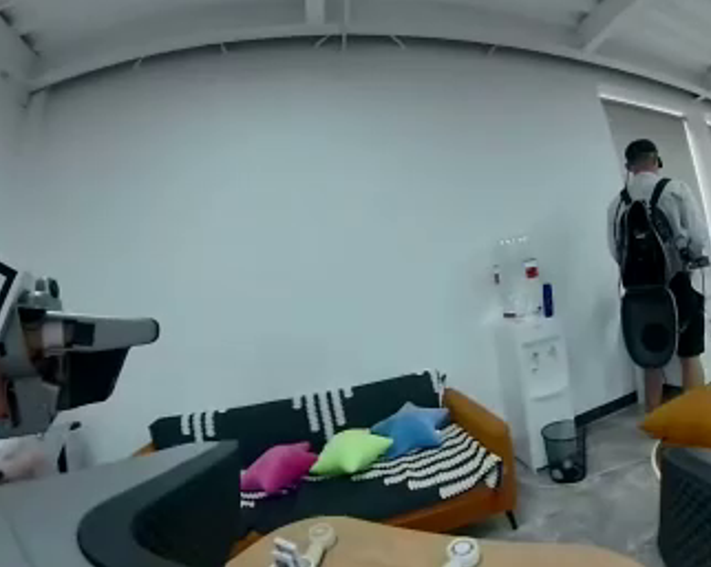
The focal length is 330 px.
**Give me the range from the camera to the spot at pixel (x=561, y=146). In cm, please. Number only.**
193.4

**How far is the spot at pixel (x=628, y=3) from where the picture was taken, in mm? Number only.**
1291

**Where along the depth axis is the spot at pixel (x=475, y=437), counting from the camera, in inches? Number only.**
48.3

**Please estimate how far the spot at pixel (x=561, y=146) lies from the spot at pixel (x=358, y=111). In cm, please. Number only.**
140.2

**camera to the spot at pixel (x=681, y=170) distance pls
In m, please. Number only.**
2.196

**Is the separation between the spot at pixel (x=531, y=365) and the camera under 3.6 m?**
yes

